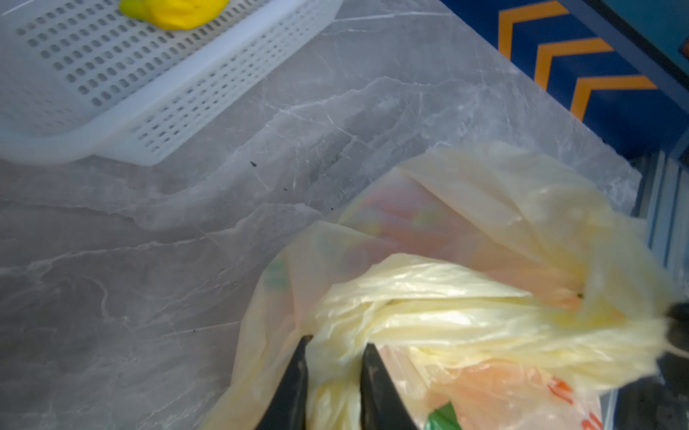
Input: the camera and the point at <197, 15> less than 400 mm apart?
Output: yes
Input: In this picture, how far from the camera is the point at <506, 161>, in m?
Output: roughly 0.143 m
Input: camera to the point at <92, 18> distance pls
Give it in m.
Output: roughly 0.240 m
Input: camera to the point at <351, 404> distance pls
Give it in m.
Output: roughly 0.075 m
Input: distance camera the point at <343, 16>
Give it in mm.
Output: roughly 320 mm
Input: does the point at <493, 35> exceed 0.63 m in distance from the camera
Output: no
